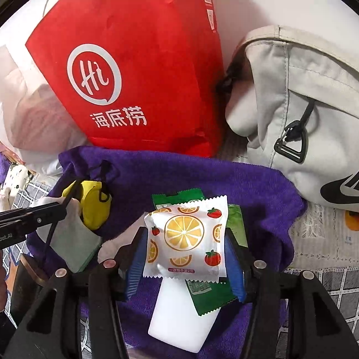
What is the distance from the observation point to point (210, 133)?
0.186 m

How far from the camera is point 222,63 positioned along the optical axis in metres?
0.178

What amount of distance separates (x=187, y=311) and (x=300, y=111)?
187mm

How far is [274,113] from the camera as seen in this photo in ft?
0.455

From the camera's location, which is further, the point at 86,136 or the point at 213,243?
the point at 86,136

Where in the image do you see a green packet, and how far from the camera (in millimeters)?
(209, 295), 91 millimeters

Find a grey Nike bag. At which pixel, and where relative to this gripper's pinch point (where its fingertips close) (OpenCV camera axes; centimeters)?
(319, 124), offset (11.5, -9.3, -2.3)

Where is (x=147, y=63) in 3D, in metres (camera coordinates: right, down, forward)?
(-0.029, -0.103, 0.123)

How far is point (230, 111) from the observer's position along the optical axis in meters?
0.173

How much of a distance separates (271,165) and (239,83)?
102 mm

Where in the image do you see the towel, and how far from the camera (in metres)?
[250,193], 0.164 metres

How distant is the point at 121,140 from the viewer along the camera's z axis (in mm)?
233

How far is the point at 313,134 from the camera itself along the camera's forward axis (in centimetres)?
11.3

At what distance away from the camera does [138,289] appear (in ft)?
0.499

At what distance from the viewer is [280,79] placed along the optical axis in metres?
0.109

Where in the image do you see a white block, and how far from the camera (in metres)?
(178, 320), 0.095 metres

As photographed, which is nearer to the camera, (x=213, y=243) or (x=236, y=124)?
(x=213, y=243)

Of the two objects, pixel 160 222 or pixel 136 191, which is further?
pixel 136 191

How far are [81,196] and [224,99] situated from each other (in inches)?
9.65

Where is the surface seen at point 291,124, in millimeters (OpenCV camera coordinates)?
(102, -52, 126)

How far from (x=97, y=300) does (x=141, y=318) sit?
128 mm
